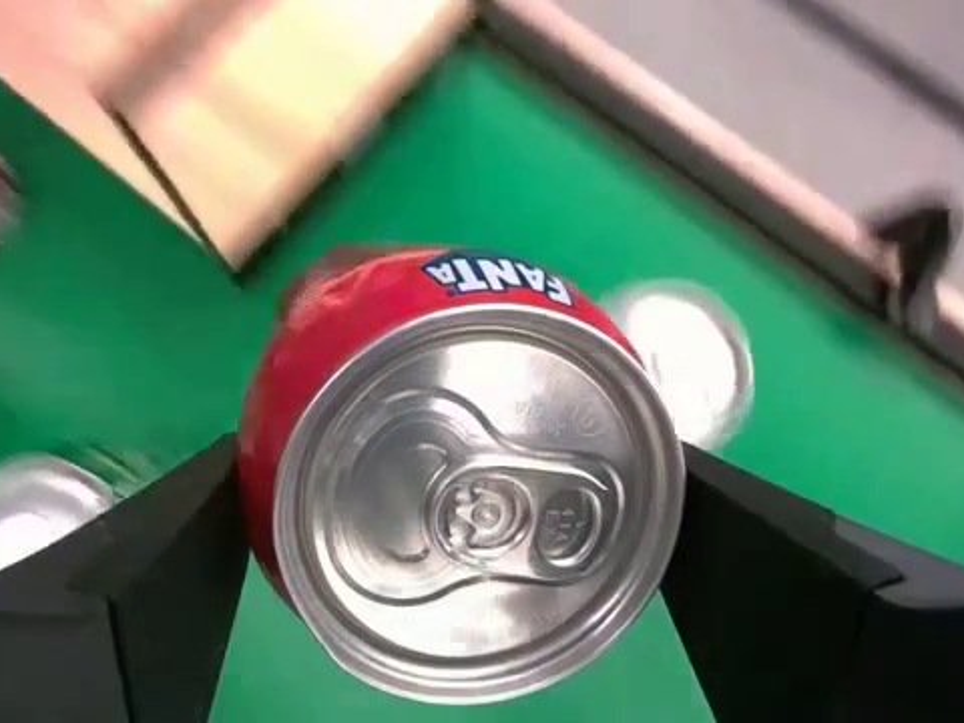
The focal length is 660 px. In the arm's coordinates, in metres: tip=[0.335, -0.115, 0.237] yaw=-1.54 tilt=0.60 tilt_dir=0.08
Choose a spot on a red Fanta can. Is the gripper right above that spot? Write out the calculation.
Red Fanta can: at (452, 464)
Spot straight below the gripper: (462, 468)
Error right in the image ≈ -0.002 m
Error up in the image ≈ -0.002 m
Image right, in the arm's axes = (cos(yaw), sin(yaw)) = (cos(-1.54), sin(-1.54)) = (0.031, -1.000)
Image up, in the arm's axes = (-sin(yaw), cos(yaw)) = (1.000, 0.031)
Move = error right × image right + error up × image up = -0.002 × (0.031, -1.000) + (-0.002) × (1.000, 0.031) = (-0.002, 0.002) m
Goal = tip + move = (0.335, -0.115) + (-0.002, 0.002) = (0.333, -0.113) m
Length of the move = √((-0.002)² + 0.002²) = 0.003 m
Lined up (within 0.02 m)? 0.003 < 0.02, so yes
